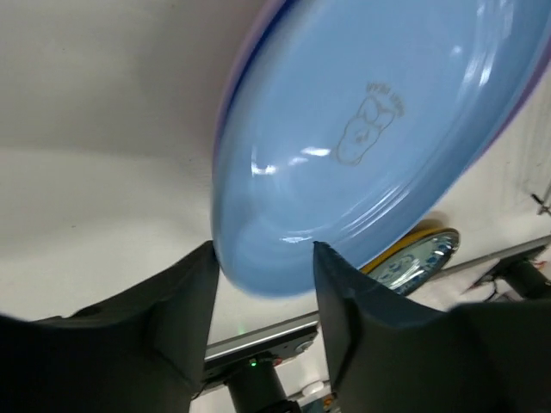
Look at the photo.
The surface at [242, 104] and the surface at [378, 115] are 0.09 metres apart.
The photo places the surface at [242, 104] at a depth of 0.11 metres.
The real-world distance between the surface at [404, 95] and the surface at [97, 120] is approximately 0.15 metres.
distance from the surface at [151, 122] to the surface at [296, 83] is roughly 0.06 metres
Seen from the camera, of the surface at [378, 115] and the surface at [296, 83] the further one is the surface at [378, 115].
The surface at [404, 95] sits 0.18 metres from the camera.
